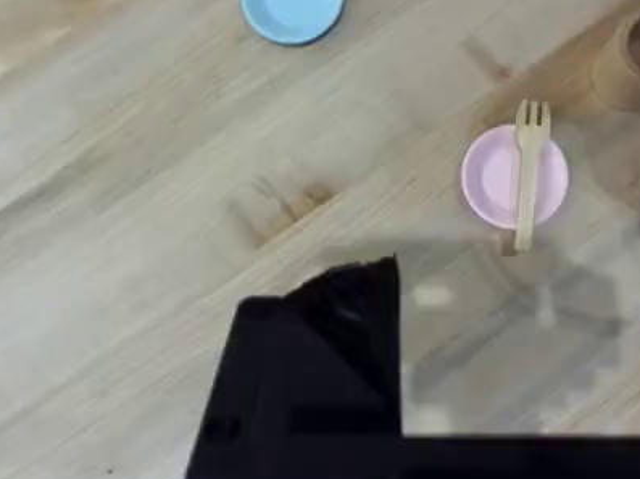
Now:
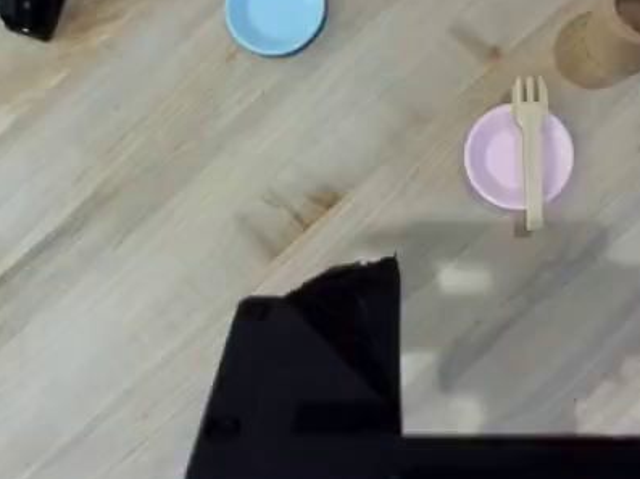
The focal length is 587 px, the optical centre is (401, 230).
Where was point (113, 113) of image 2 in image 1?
[111, 79]
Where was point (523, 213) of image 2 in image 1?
[512, 233]
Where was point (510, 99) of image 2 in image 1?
[513, 119]
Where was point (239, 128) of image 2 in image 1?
[240, 111]
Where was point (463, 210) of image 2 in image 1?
[454, 222]
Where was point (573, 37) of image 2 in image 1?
[580, 68]
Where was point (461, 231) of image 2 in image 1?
[450, 243]
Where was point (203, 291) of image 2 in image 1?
[182, 271]
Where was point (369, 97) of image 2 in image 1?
[375, 99]
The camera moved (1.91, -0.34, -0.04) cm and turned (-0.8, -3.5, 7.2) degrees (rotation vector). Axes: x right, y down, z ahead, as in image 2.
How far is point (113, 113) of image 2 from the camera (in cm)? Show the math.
Same point in image 1: (111, 79)
Lens distortion: small
With the camera's turn undone = (111, 79) rotated by (0.8, 3.5, -7.2) degrees = (137, 109)
Shift in x = 137 - 113 = 24 px
Pixels from centre = 137 - 401 = -264 px
Depth = (focal length · move right - pixels from centre · move ahead) / shift = (587 · 1.91 - (-264) · (-0.04)) / 24 = (1121.17 - 10.56) / 24 = 1110.61 / 24 = 46.3 cm
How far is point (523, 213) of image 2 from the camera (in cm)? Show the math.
Same point in image 1: (512, 233)
Lens distortion: small
With the camera's turn undone = (512, 233) rotated by (0.8, 3.5, -7.2) degrees = (549, 208)
Shift in x = 549 - 523 = 26 px
Pixels from centre = 549 - 401 = 148 px
Depth = (focal length · move right - pixels from centre · move ahead) / shift = (587 · 1.91 - 148 · (-0.04)) / 26 = (1121.17 - (-5.92)) / 26 = 1127.09 / 26 = 43.3 cm
